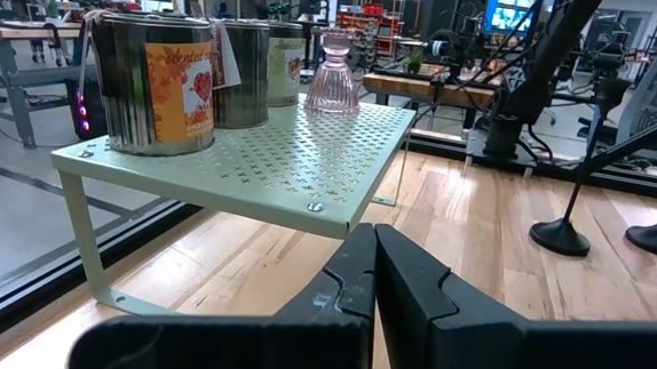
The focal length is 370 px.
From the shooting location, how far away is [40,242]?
5.340ft

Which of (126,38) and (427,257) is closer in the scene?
(427,257)

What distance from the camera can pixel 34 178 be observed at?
2153 mm

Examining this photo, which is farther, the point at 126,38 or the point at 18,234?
the point at 18,234

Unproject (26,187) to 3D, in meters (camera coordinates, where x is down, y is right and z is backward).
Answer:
(0.019, -1.641, -2.052)

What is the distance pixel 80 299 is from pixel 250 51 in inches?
10.24

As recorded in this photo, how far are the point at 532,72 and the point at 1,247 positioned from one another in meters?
2.02

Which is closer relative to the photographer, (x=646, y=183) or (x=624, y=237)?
(x=624, y=237)

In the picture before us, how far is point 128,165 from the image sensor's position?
247 mm

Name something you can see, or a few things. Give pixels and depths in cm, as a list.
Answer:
- shelf (303,163): 26.8 cm

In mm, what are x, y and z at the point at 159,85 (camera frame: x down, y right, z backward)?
(-66, -112, -248)

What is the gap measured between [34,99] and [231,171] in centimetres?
321.2

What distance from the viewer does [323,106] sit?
1.366ft

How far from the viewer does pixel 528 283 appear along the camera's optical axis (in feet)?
1.25

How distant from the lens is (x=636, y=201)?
1.932 feet

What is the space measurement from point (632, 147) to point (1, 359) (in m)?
0.80

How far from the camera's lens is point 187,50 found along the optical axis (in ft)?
0.83

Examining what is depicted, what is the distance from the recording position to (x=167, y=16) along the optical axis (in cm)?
25.9
